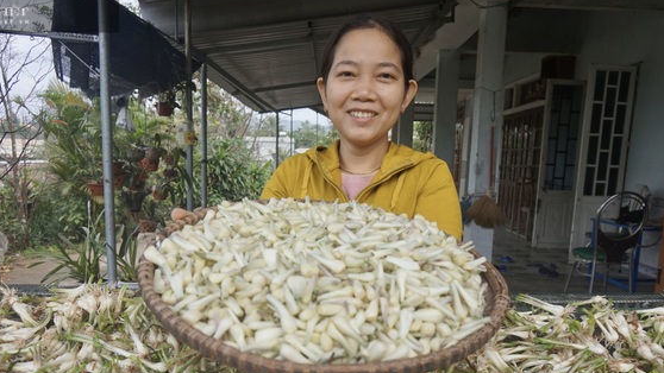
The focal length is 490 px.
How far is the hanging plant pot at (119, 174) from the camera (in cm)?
433.6
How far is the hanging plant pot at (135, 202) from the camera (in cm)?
461.7
